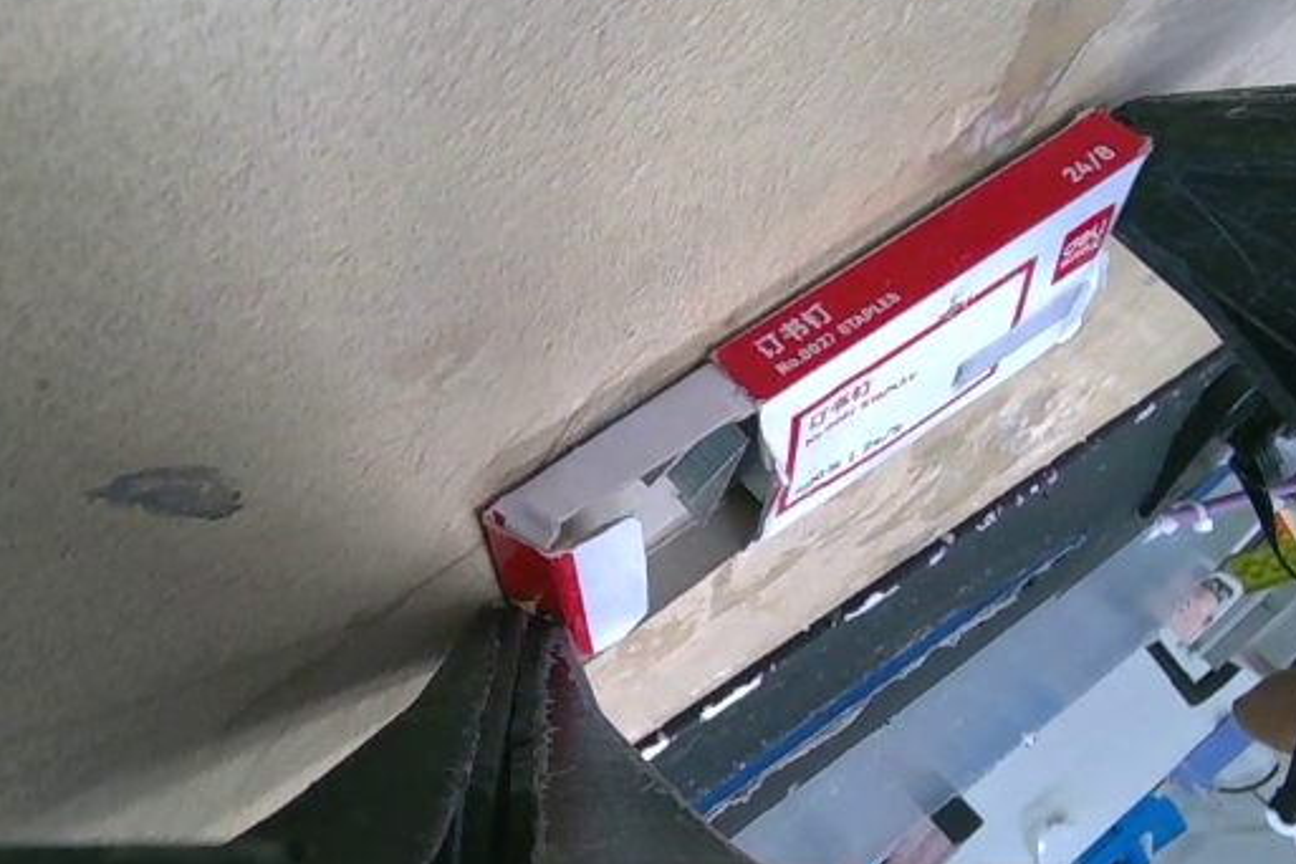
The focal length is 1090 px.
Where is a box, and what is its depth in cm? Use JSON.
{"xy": [842, 377], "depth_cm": 13.4}
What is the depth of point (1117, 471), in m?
0.334
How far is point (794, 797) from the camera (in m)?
0.352
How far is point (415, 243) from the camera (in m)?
0.091
